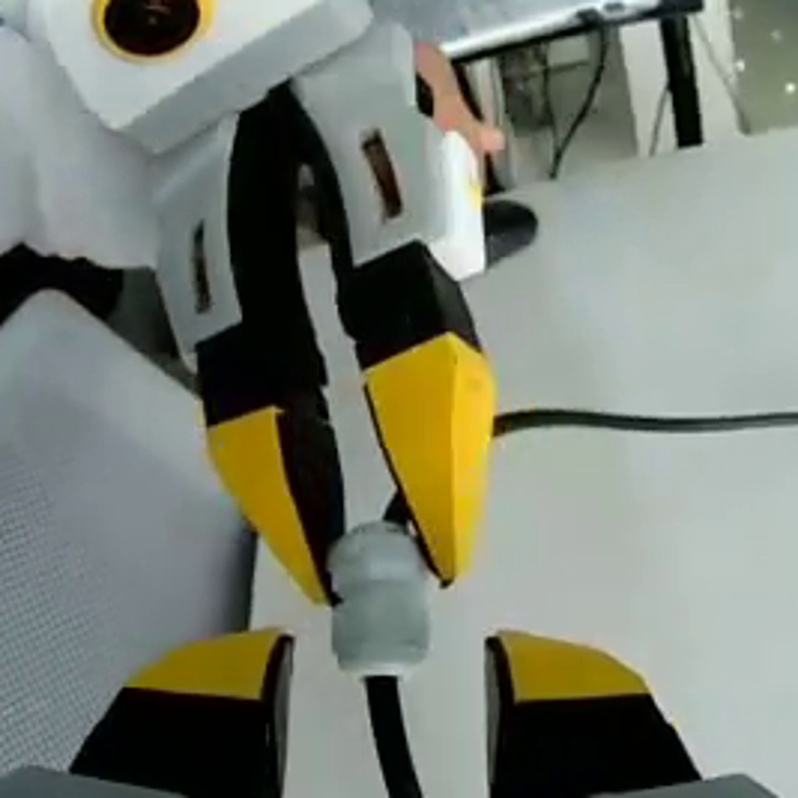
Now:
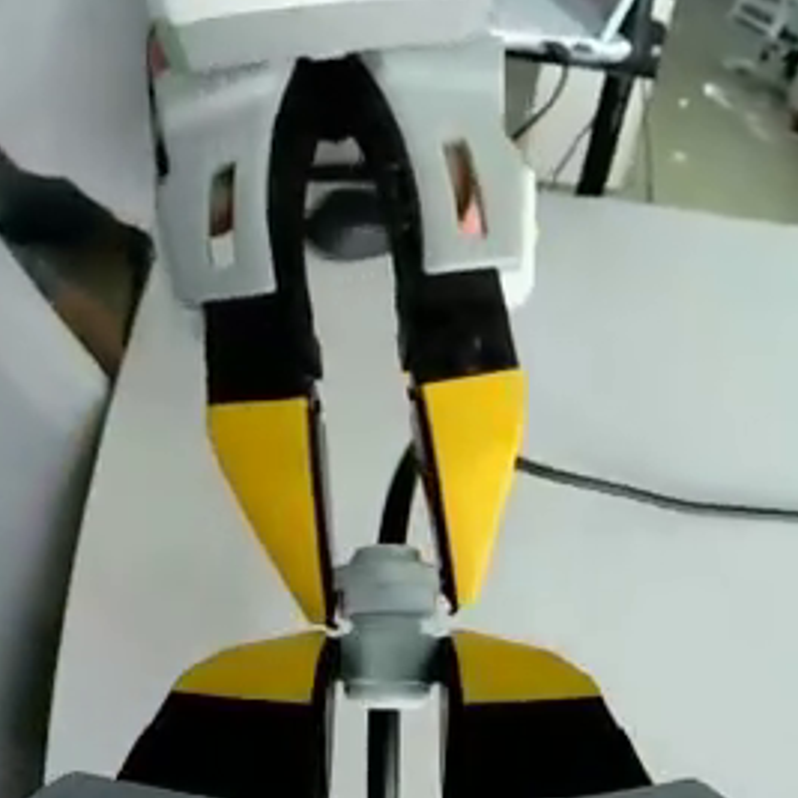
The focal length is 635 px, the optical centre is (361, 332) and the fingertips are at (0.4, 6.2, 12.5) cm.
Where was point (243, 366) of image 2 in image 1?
[232, 392]
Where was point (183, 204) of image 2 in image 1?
[174, 268]
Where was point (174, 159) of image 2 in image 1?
[166, 233]
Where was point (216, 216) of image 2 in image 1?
[197, 270]
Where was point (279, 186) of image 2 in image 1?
[247, 228]
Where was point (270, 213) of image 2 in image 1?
[235, 254]
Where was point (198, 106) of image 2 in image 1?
[171, 183]
